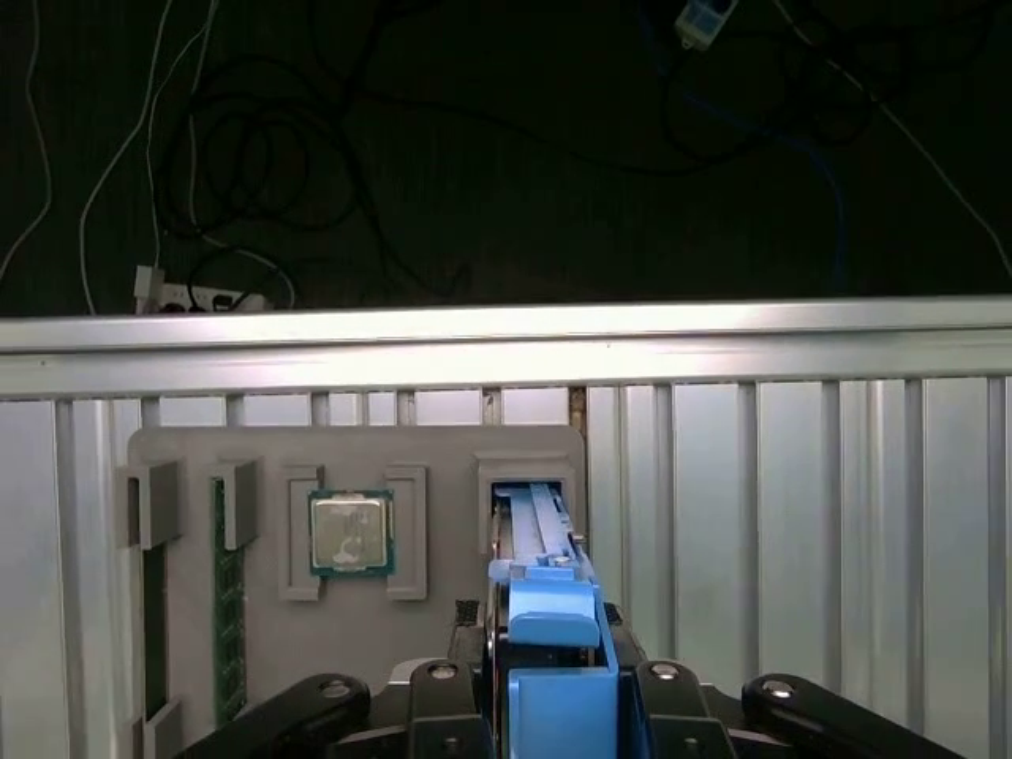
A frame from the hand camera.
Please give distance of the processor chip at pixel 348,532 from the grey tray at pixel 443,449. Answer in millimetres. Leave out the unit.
54
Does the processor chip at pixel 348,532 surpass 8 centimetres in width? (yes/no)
No
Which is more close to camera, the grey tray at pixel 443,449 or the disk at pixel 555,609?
disk
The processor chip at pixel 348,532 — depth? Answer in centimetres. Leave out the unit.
27.1
